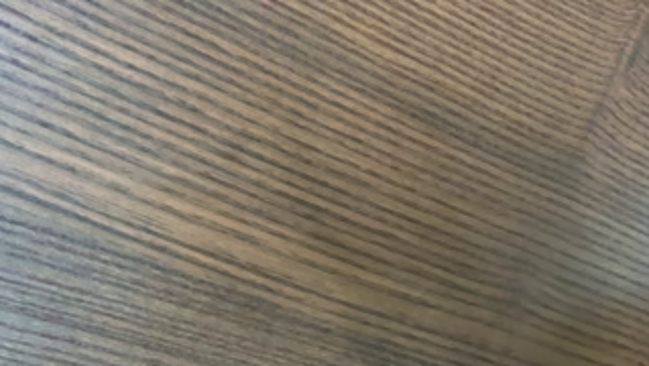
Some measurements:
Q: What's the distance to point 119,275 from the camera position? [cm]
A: 14.4 cm.
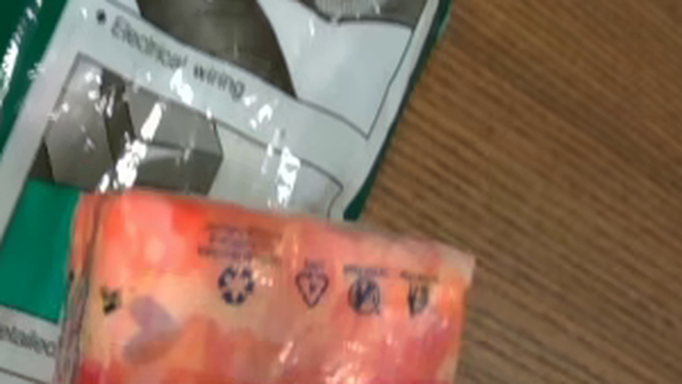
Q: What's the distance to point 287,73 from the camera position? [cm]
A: 12.0 cm.
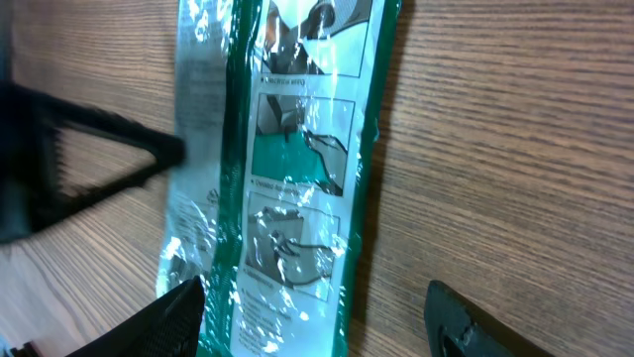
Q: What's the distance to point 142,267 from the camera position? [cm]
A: 24.6 cm.
